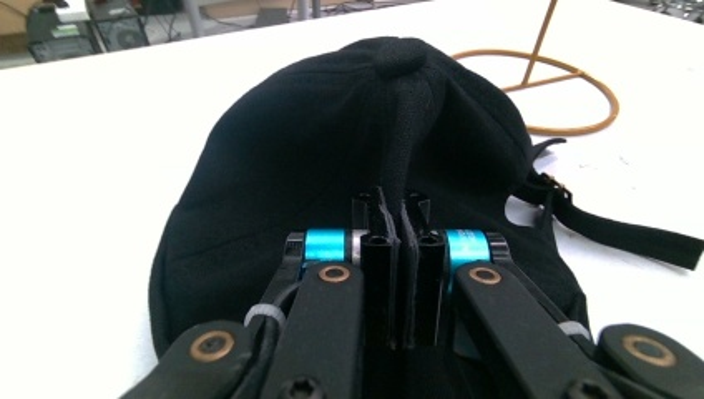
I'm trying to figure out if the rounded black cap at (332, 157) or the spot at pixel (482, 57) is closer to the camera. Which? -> The rounded black cap at (332, 157).
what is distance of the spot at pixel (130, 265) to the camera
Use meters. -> 0.180 m.
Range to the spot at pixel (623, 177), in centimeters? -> 24.0 cm.
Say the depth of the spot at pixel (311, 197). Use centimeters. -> 16.7 cm.
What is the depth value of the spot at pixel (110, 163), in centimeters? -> 23.8 cm.
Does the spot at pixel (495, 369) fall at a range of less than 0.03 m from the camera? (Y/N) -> N.
